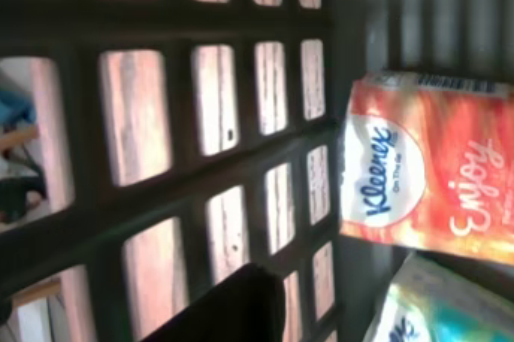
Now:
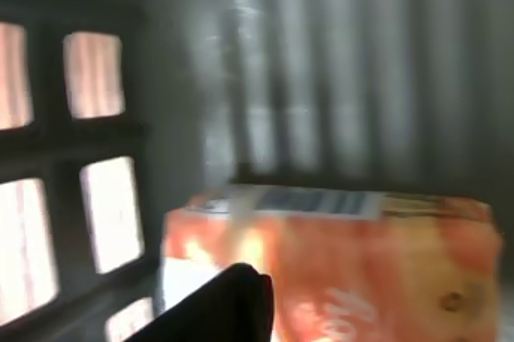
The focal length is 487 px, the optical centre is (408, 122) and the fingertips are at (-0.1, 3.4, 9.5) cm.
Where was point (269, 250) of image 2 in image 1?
[428, 113]
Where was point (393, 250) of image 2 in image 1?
out of view
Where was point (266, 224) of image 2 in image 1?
[426, 95]
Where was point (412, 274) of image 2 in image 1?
out of view
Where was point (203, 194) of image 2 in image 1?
[373, 74]
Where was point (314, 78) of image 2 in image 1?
out of view
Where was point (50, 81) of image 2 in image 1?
out of view
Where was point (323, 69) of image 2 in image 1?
out of view
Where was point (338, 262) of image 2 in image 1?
[477, 124]
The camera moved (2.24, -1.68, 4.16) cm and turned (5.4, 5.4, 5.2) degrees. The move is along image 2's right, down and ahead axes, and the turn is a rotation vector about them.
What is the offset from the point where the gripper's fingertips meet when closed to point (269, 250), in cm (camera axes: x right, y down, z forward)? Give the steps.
In image 1: (428, 113)
Lens distortion: small
With the camera's turn undone = (428, 113) rotated by (-5.4, -5.4, -5.2) degrees = (383, 159)
Shift in x = 383 − 269 = 114 px
Pixels from centre = 383 − 408 = -25 px
Depth = (focal length × move right − pixels from centre × move ahead) / shift = (487 × 2.24 − (-25) × 4.16) / 114 = (1090.88 − (-104)) / 114 = 1194.88 / 114 = 10.5 cm
Right of the camera = (x − centre x) × depth / focal length = (269 − 408) × 10.5 / 487 = -3.0 cm
Down from the camera = (y − centre y) × depth / focal length = (250 − 122) × 10.5 / 487 = 2.8 cm
From the fingertips = (right, down, depth) − fingertips = (-3.0, 2.8, 10.5) − (-0.1, 3.4, 9.5) = (-2.9, -0.6, 1.0) cm
Between the fingers? maybe
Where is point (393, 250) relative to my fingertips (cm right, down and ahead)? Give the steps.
In image 1: out of view, so can't triangulate
Estimated depth ≈ 10.2 cm
Right of the camera = (x − centre x) × depth / focal length = (393 − 408) × 10.2 / 487 = -0.3 cm
Down from the camera = (y − centre y) × depth / focal length = (250 − 122) × 10.2 / 487 = 2.7 cm
From the fingertips = (right, down, depth) − fingertips = (-0.3, 2.7, 10.2) − (-0.1, 3.4, 9.5) = (-0.2, -0.7, 0.7) cm
Between the fingers? maybe
